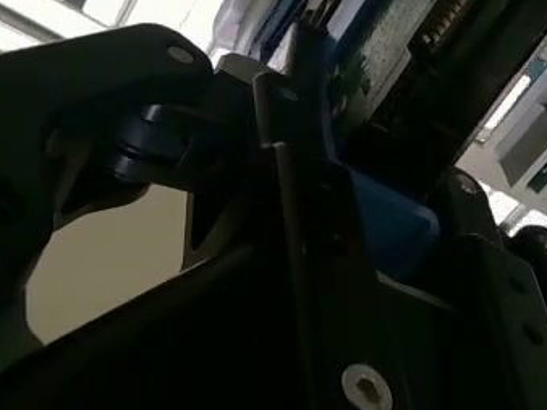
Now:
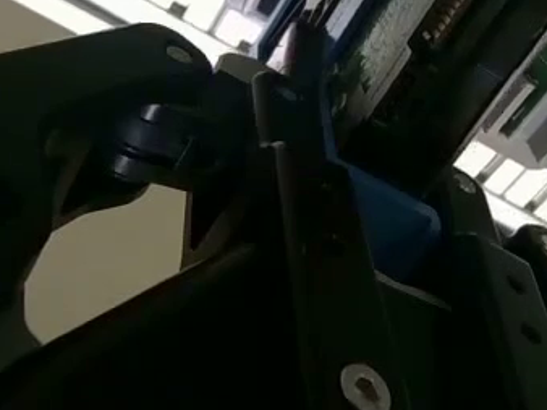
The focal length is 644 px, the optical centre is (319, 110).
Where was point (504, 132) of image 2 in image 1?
[533, 186]
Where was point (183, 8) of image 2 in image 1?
hidden
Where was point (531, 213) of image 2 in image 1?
out of view
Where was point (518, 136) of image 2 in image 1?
out of view
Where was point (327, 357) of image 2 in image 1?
on the gripper
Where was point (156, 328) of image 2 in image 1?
on the gripper
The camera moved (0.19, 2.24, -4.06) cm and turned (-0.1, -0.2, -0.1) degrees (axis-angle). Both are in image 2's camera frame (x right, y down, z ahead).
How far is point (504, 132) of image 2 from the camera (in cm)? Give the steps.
In image 1: (533, 186)
Lens distortion: small
Corrected for the turn = (533, 186) rotated by (0.1, 0.2, 0.1) degrees = (535, 185)
Disparity in y = 185 - 132 = 53 px
Pixels from centre = 185 - 110 = 75 px
Depth = (focal length × move down - pixels from centre × move ahead) / disparity = (644 × 2.24 - 75 × (-4.06)) / 53 = (1442.56 - (-304.5)) / 53 = 1747.06 / 53 = 33.0 cm
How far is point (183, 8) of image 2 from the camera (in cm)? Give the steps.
In image 1: hidden, so can't triangulate
Estimated depth ≈ 32.9 cm
